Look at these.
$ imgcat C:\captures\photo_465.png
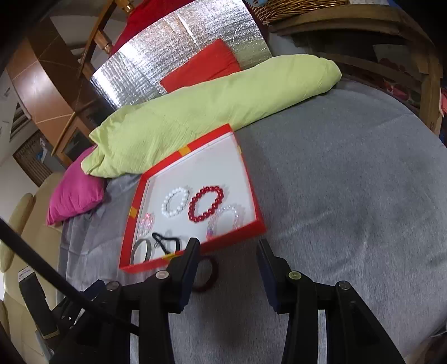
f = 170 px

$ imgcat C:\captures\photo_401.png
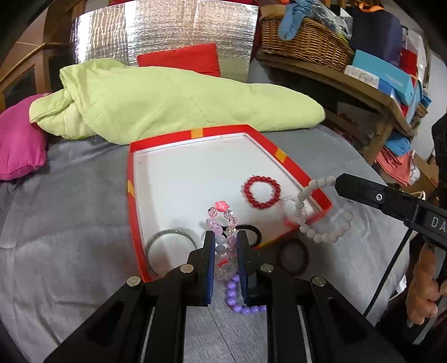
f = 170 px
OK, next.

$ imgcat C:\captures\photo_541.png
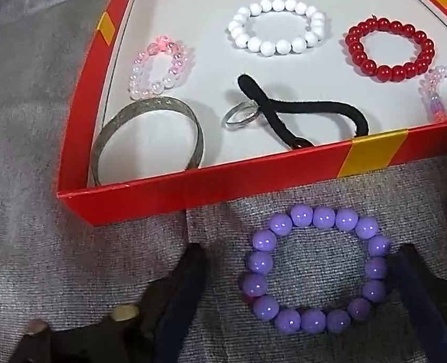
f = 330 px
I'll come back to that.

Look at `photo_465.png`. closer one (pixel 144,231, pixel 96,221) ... Pixel 144,231.
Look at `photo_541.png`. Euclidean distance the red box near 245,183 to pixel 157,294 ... 2.4in.
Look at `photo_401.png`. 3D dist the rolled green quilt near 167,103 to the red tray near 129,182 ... 8.0in.
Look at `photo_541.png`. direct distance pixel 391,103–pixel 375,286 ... 3.9in.
